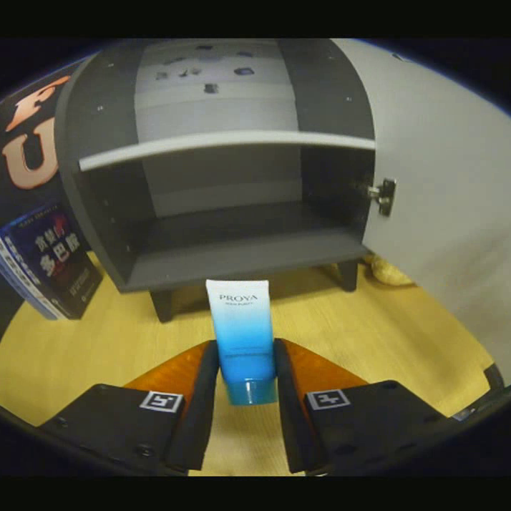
[INFO] width (the upright tube): 3.6 centimetres
[INFO] which nearer the cabinet vs the upright tube: The upright tube
